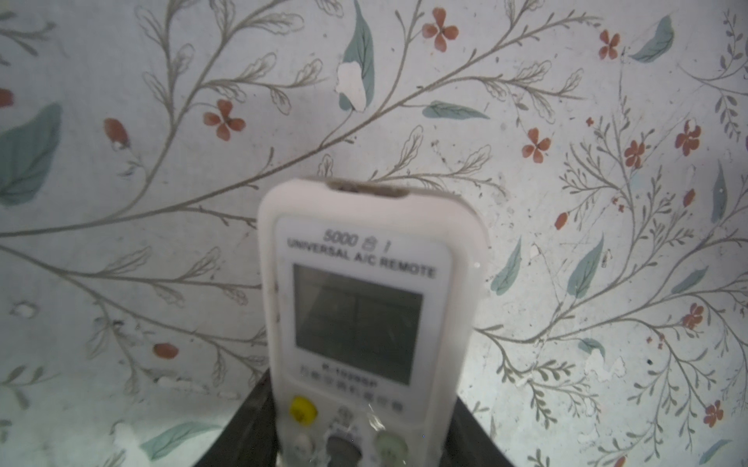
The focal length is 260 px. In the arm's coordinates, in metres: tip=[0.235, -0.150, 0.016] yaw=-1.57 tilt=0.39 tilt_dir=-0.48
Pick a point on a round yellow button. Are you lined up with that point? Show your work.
Round yellow button: at (302, 409)
Where the gripper would land: (342, 355)
Error right in the image ~ -0.017 m
Error up in the image ~ 0.012 m (measured in the arm's xy plane; from this camera angle, the point appears below the landing spot)
Image right, in the arm's axes = (cos(yaw), sin(yaw)) = (cos(-1.57), sin(-1.57)) = (0.001, -1.000)
Image up, in the arm's axes = (-sin(yaw), cos(yaw)) = (1.000, 0.001)
Move = error right * image right + error up * image up = -0.017 * (0.001, -1.000) + 0.012 * (1.000, 0.001) = (0.012, 0.017) m
New position = tip + move = (0.235, -0.150) + (0.012, 0.017) = (0.247, -0.133) m
Distance to move = sqrt(0.012**2 + 0.017**2) = 0.021 m
Lined up (within 0.02 m)? 0.021 >= 0.02, so no
